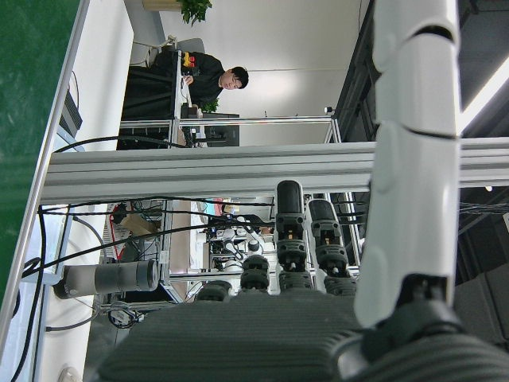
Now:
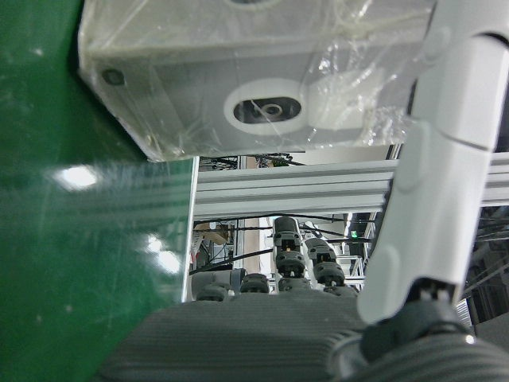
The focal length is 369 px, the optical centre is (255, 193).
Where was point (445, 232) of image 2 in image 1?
moved
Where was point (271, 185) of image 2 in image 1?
[154, 167]
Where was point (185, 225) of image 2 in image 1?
[24, 200]
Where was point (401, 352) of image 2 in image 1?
on the gripper
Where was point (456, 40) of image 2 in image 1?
moved
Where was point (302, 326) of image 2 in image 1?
on the gripper
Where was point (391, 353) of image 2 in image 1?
on the gripper
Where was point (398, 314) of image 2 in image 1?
on the gripper
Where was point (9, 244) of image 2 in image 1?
out of view
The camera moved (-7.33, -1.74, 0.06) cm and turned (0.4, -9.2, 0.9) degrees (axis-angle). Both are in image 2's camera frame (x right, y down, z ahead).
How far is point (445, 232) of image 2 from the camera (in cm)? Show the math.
Same point in image 1: it moved, so can't triangulate
Estimated depth: about 6.6 cm
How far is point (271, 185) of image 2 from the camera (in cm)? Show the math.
Same point in image 1: (154, 167)
Lens distortion: small
With the camera's turn undone = (154, 167) rotated by (-0.4, 9.2, -0.9) degrees = (215, 171)
Parallax in x = 215 - 271 = -56 px
Pixels from centre = 215 - 255 = -40 px
Depth = (focal length * move right - pixels from centre * move ahead) / parallax = (369 * (-7.33) - (-40) * 0.06) / (-56) = (-2704.77 - (-2.4)) / (-56) = -2702.37 / (-56) = 48.3 cm
